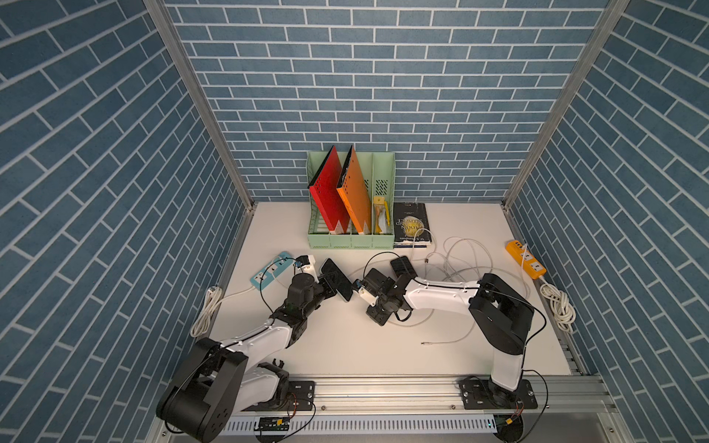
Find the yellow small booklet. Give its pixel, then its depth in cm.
(382, 212), 115.0 cm
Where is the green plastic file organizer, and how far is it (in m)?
(377, 170), 1.090 m
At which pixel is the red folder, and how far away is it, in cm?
(323, 186), 88.5 cm
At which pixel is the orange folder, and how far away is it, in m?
(351, 187), 0.892 m
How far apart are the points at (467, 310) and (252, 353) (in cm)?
39.8
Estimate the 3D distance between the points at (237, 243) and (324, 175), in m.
0.54
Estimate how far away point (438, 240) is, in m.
1.10
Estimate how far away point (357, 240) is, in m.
1.02
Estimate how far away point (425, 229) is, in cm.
109.5
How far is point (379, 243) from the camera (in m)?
1.04
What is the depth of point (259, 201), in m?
1.26
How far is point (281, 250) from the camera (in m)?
1.06
